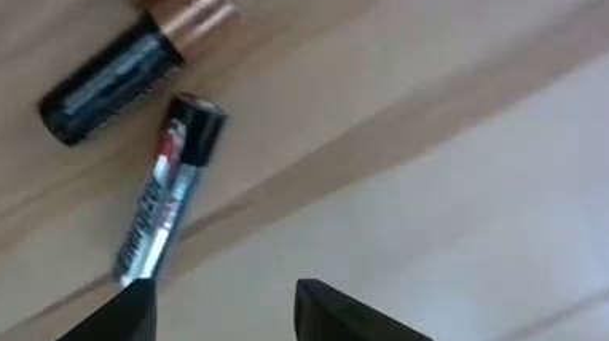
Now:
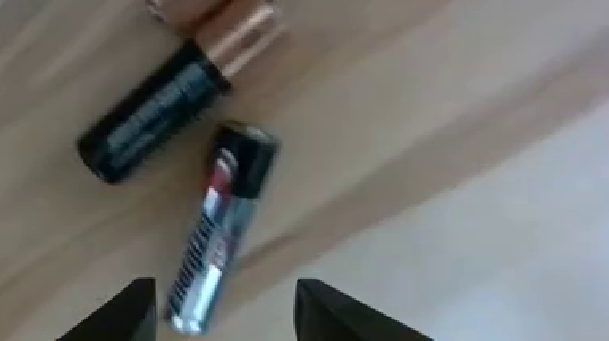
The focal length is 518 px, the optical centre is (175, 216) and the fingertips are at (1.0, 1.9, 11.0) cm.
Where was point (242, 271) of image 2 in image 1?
[189, 237]
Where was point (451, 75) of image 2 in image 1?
[391, 61]
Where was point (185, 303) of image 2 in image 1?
[133, 262]
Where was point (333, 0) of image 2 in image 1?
out of view
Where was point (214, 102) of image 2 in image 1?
[168, 73]
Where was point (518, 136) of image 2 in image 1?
[455, 121]
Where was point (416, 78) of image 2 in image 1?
[358, 63]
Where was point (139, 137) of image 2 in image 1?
[97, 103]
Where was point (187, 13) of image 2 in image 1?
out of view
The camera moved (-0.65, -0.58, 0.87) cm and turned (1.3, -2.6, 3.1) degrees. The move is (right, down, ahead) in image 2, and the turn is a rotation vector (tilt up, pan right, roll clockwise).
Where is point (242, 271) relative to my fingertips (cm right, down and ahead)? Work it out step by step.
In image 1: (189, 237)
Lens distortion: small
Corrected for the turn = (189, 237) rotated by (-1.3, 2.6, -3.1) degrees = (214, 247)
Disparity in x = 214 - 242 = -28 px
Pixels from centre = 214 - 175 = 39 px
Depth = (focal length · move right - pixels from centre · move ahead) / disparity = (518 · (-0.65) - 39 · 0.87) / (-28) = (-336.7 - 33.93) / (-28) = -370.63 / (-28) = 13.2 cm
Right of the camera = (x - centre x) · depth / focal length = (242 - 175) · 13.2 / 518 = 1.7 cm
Down from the camera = (y - centre y) · depth / focal length = (271 - 216) · 13.2 / 518 = 1.4 cm
From the fingertips = (right, down, depth) - fingertips = (1.7, 1.4, 13.2) - (1.0, 1.9, 11.0) = (0.7, -0.5, 2.2) cm
Between the fingers? no
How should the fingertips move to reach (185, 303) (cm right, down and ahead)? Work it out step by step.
In image 1: (133, 262)
Lens distortion: small
Corrected for the turn = (133, 262) rotated by (-1.3, 2.6, -3.1) degrees = (159, 275)
Disparity in y = 275 - 303 = -28 px
Pixels from centre = 275 - 216 = 59 px
Depth = (focal length · move down - pixels from centre · move ahead) / disparity = (518 · (-0.58) - 59 · 0.87) / (-28) = (-300.44 - 51.33) / (-28) = -351.77 / (-28) = 12.6 cm
Right of the camera = (x - centre x) · depth / focal length = (185 - 175) · 12.6 / 518 = 0.2 cm
Down from the camera = (y - centre y) · depth / focal length = (303 - 216) · 12.6 / 518 = 2.1 cm
From the fingertips = (right, down, depth) - fingertips = (0.2, 2.1, 12.6) - (1.0, 1.9, 11.0) = (-0.8, 0.2, 1.6) cm
Between the fingers? maybe
